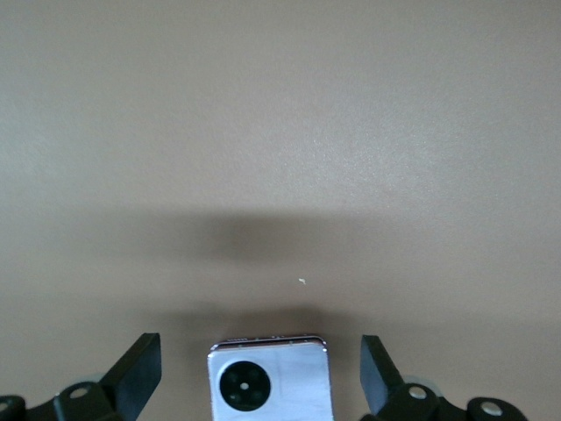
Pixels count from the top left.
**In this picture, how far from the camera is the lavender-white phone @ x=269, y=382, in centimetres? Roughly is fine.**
20

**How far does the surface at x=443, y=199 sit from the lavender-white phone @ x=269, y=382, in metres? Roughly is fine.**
0.15

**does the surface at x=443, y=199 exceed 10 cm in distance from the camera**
yep

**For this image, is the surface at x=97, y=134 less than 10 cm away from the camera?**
nope

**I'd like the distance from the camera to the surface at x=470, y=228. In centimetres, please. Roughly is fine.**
21

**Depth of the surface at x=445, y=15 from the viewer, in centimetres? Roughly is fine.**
20

